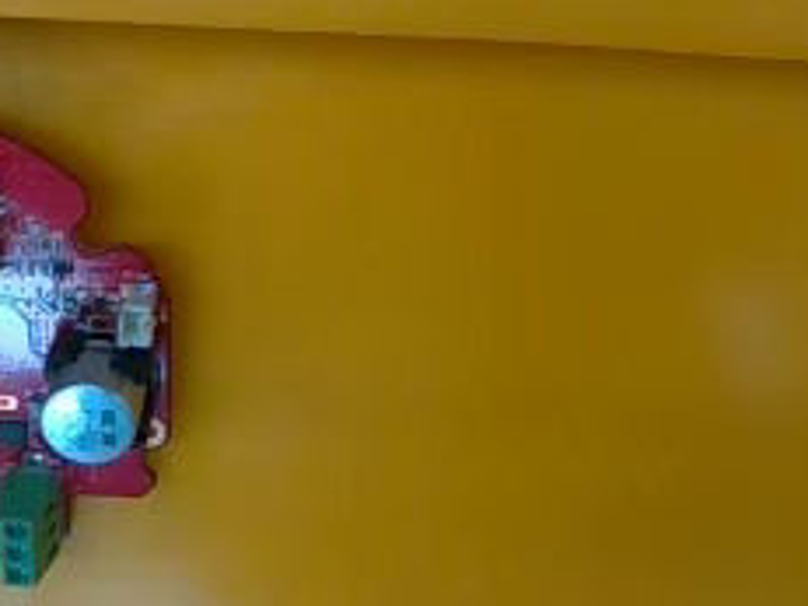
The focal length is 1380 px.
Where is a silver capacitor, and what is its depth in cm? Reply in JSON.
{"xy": [89, 404], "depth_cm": 22.2}
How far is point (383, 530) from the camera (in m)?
0.261
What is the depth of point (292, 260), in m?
0.240
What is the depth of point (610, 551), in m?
0.264
